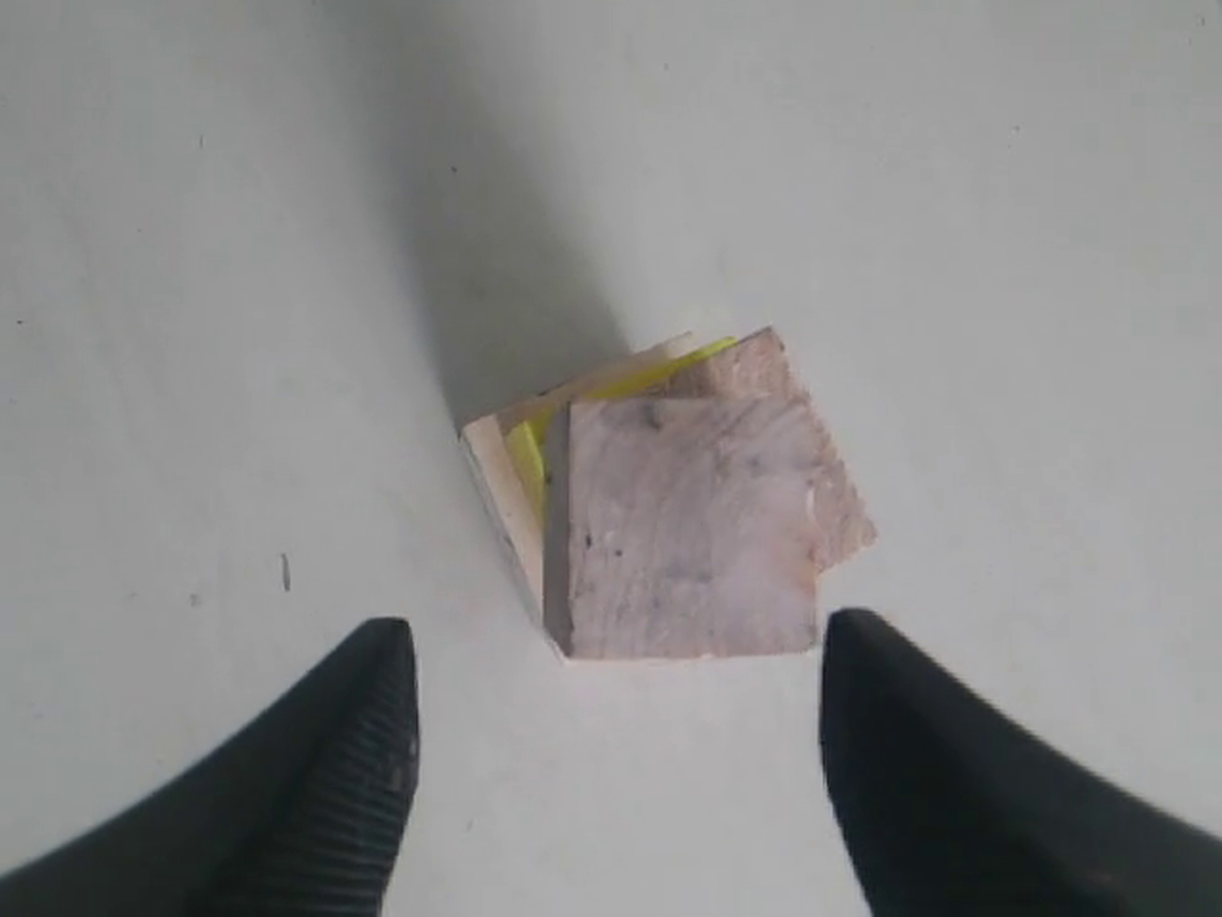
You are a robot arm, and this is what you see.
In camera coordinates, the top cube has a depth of 14.4 cm.
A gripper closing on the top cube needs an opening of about 4.3 cm.
